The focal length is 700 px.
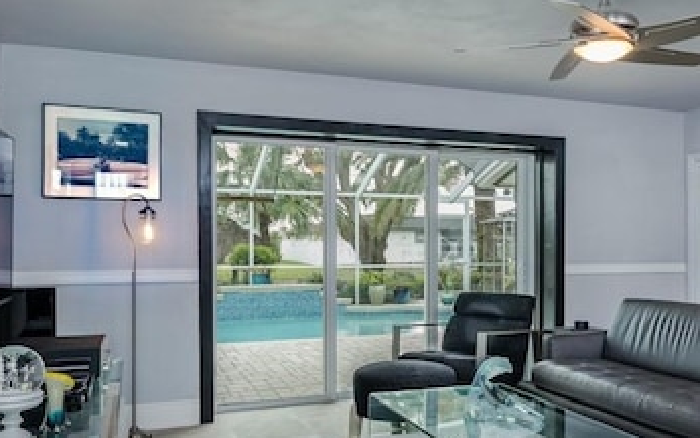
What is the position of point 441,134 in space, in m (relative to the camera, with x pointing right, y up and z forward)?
(0.73, 0.65, 5.47)

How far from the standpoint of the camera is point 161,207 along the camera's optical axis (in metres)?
4.89

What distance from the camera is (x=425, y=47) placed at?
4.40 m

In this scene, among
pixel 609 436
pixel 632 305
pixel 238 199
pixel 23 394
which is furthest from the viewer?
pixel 238 199

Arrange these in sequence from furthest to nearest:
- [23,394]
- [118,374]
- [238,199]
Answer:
[238,199]
[118,374]
[23,394]

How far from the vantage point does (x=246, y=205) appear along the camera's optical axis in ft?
17.2

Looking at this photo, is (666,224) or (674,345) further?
(666,224)

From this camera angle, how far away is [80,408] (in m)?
2.61

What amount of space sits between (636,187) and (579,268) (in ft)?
3.19

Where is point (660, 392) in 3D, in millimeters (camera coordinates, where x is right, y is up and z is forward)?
(1560, -870, 3285)

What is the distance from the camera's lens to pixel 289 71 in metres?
5.12

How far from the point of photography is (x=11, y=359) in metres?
2.28

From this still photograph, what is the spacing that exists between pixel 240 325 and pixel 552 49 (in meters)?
2.94

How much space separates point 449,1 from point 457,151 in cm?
227

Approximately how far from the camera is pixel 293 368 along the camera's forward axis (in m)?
5.45

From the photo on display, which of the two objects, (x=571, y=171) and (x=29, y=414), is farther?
(x=571, y=171)

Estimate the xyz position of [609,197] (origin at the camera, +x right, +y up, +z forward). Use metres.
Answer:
(2.30, 0.19, 5.97)

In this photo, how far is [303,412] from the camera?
4.98 m

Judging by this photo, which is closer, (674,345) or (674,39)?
(674,39)

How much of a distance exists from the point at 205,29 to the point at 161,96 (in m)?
0.88

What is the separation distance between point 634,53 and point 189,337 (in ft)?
11.0

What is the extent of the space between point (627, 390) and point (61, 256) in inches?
140

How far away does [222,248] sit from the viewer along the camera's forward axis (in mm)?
5205
